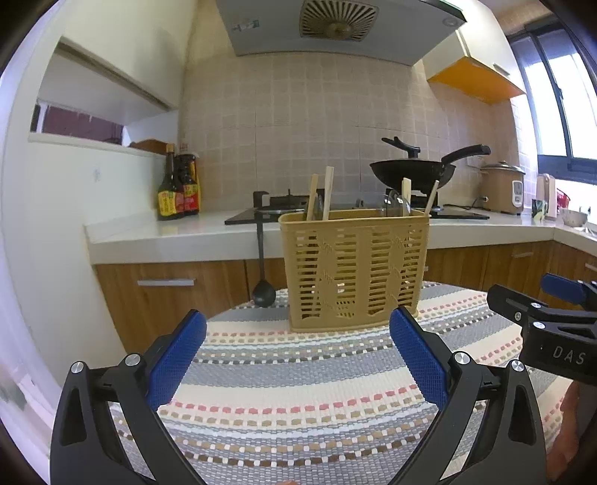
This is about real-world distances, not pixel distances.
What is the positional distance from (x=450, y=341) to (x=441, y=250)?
262mm

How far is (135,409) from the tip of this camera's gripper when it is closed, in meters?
0.102

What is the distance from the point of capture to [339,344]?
25.4 centimetres

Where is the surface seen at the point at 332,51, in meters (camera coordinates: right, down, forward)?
(0.161, -0.922, 0.778)

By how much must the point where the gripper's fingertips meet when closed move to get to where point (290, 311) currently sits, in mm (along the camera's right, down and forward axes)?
(-9, 46, 151)

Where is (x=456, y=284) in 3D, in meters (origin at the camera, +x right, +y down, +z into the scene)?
(0.385, 0.090, 0.458)

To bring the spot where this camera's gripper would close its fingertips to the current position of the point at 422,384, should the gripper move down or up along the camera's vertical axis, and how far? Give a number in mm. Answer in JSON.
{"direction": "down", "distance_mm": 19}

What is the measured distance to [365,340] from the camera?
0.839 feet

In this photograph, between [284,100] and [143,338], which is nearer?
[143,338]

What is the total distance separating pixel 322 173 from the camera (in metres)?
0.938

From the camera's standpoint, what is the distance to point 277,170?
926 mm

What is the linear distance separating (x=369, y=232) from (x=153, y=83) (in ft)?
2.975

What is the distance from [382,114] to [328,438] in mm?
1129

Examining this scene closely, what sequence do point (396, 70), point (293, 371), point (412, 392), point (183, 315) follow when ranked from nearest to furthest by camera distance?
point (412, 392)
point (293, 371)
point (183, 315)
point (396, 70)

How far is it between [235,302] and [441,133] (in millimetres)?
1201

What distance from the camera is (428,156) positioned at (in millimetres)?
934

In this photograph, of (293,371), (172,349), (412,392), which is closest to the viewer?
(172,349)

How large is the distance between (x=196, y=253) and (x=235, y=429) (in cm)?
31.0

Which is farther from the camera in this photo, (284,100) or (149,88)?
(284,100)

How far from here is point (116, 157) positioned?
456mm

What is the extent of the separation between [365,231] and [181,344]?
21.3 centimetres

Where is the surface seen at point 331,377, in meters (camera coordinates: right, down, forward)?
(0.033, 0.132, 0.205)

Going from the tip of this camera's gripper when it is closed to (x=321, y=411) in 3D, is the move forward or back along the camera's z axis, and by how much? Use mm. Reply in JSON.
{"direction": "forward", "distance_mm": 34}

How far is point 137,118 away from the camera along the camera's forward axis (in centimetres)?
75.5

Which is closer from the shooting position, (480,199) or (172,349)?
(172,349)

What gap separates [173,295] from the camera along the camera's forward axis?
417mm

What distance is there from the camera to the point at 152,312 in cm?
42.6
